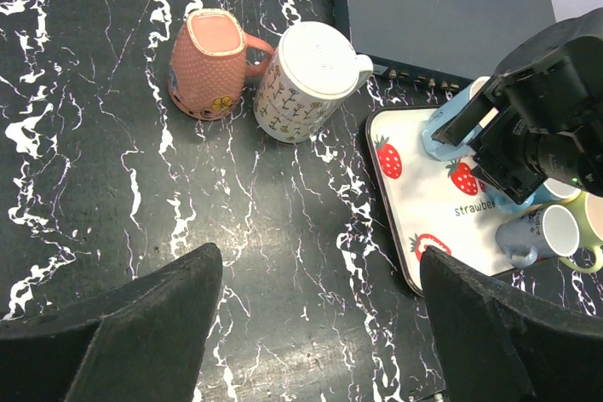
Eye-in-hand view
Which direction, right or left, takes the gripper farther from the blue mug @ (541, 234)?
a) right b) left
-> b
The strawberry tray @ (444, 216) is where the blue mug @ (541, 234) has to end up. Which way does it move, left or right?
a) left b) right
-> a
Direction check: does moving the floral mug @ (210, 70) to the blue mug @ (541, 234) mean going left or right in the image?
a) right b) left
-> a
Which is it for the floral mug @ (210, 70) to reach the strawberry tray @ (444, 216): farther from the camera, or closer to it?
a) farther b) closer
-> a
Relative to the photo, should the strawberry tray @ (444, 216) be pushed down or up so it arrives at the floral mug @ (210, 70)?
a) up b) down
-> a
